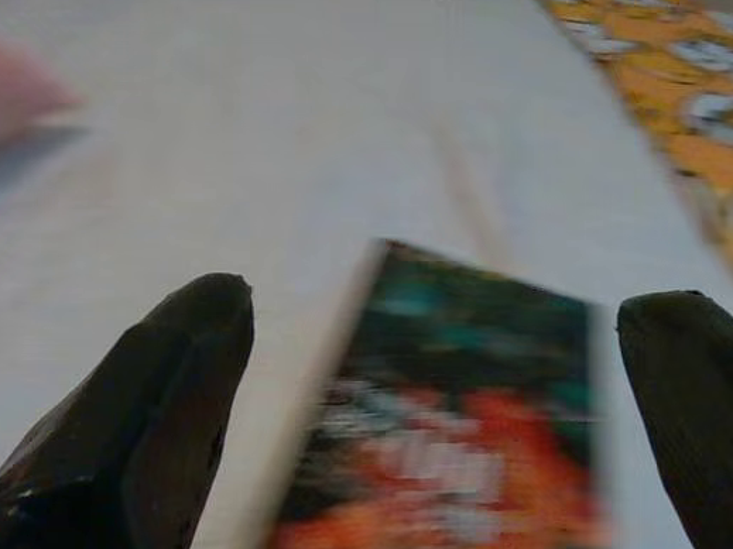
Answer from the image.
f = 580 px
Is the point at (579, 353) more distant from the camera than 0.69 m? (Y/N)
N
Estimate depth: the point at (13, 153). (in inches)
About 17.2 in from the camera.
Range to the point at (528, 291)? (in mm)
The point at (528, 291) sits about 355 mm away.
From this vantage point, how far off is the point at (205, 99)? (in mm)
About 554 mm from the camera.
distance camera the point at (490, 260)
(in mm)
It's 397 mm away.
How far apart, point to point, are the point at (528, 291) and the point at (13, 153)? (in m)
Roughly 0.388 m.
